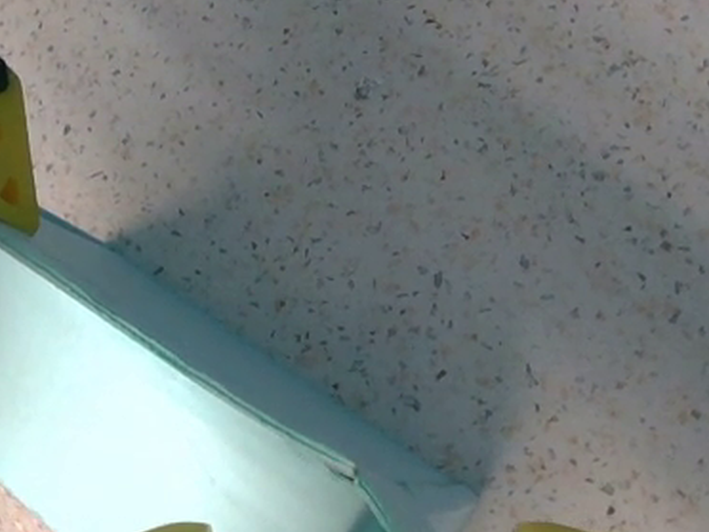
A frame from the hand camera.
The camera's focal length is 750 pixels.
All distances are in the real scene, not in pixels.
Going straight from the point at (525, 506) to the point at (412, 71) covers 14cm.
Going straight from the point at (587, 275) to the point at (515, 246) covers 2cm.
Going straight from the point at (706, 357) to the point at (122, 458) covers 16cm.
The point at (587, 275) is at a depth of 22cm.
